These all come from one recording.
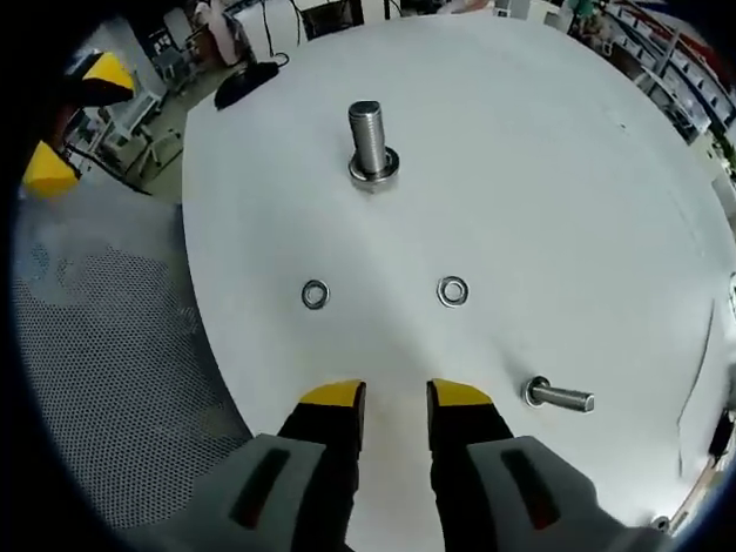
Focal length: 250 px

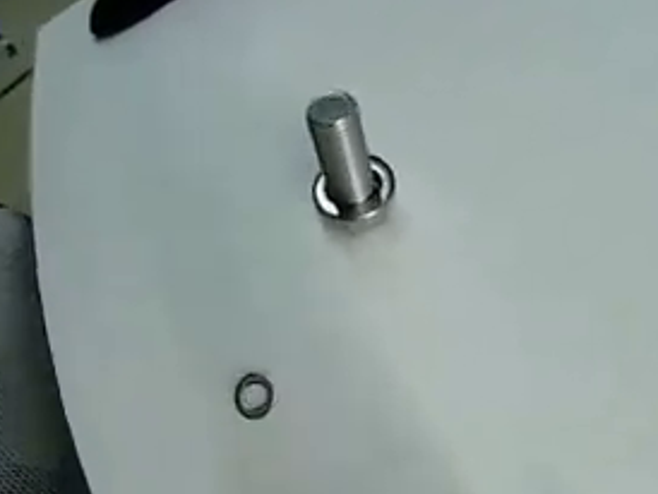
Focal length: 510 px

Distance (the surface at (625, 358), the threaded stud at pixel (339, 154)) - 142 millimeters.
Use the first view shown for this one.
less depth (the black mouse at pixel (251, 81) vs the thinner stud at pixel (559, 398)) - The thinner stud.
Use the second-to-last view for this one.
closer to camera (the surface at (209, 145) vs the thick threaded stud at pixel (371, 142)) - The thick threaded stud at pixel (371, 142).
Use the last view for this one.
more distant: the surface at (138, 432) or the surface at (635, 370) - The surface at (138, 432).
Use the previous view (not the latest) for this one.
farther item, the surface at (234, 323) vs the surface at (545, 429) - The surface at (234, 323).
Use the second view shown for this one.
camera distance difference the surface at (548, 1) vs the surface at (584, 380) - 118 millimeters.
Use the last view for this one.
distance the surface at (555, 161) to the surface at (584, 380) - 110 millimeters.
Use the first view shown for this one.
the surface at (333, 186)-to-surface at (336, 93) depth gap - 43 millimeters.
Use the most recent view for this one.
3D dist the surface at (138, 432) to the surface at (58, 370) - 66 millimeters.
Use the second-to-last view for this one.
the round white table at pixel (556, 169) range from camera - 163 millimeters.
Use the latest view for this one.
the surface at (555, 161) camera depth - 230 millimeters.
